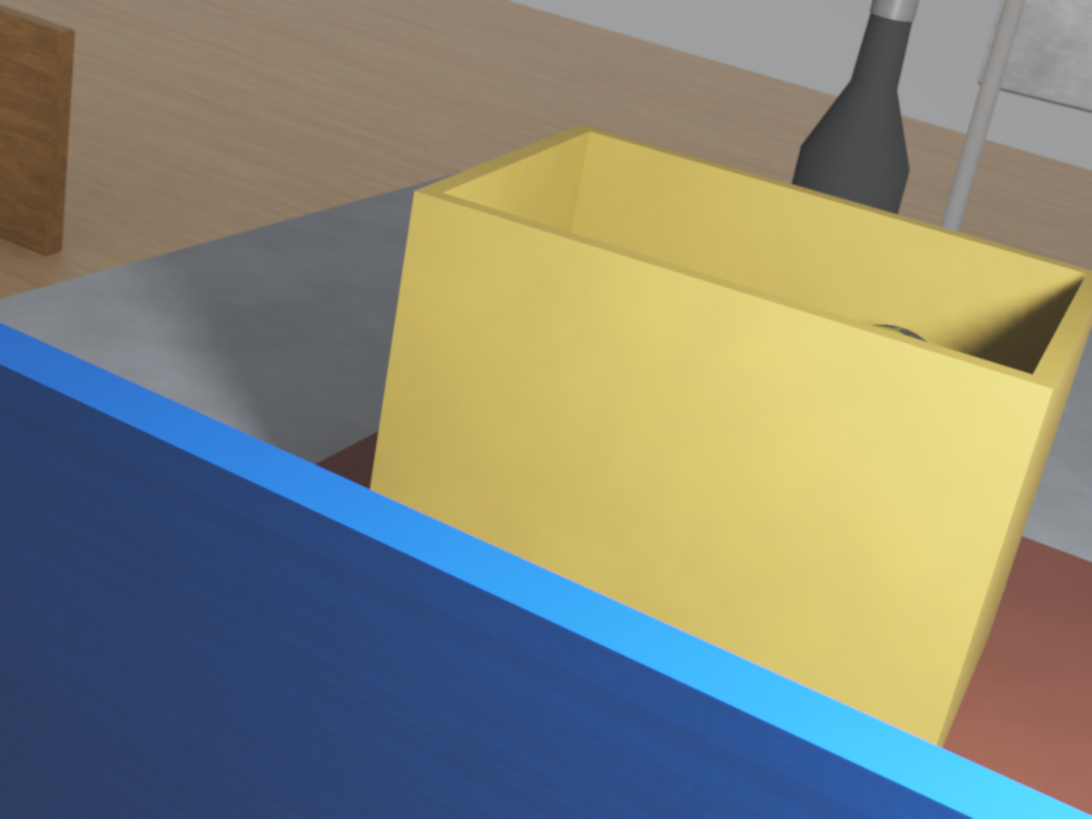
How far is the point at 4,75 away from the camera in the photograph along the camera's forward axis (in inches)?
114.94

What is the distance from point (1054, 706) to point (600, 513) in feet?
0.934

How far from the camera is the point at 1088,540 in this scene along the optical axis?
108.4 cm

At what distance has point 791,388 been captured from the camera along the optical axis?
0.727m

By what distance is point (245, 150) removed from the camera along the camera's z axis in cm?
380.3

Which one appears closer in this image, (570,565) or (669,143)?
(570,565)

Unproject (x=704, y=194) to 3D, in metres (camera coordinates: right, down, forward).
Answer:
(0.088, -0.119, 0.918)

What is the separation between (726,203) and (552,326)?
0.192 m

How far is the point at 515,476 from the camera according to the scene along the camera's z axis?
0.799m

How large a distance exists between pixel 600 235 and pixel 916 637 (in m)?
0.322

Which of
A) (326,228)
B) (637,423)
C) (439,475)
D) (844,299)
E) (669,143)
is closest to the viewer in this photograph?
(637,423)

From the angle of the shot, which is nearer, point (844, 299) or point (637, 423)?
point (637, 423)

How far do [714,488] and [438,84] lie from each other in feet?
13.428

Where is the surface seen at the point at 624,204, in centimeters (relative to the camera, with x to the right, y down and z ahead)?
(4.5, -11.6, 93.9)

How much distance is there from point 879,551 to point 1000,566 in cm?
7.5

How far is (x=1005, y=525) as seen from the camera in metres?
0.706

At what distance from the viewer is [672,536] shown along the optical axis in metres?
0.774

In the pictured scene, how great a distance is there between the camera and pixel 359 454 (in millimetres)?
1010

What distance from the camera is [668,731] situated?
376 mm

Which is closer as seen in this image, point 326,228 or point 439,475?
point 439,475

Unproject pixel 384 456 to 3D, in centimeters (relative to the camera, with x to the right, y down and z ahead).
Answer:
(-8.1, 2.3, 82.7)

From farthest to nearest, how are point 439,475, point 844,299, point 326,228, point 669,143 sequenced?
point 669,143 → point 326,228 → point 844,299 → point 439,475

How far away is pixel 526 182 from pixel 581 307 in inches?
5.45
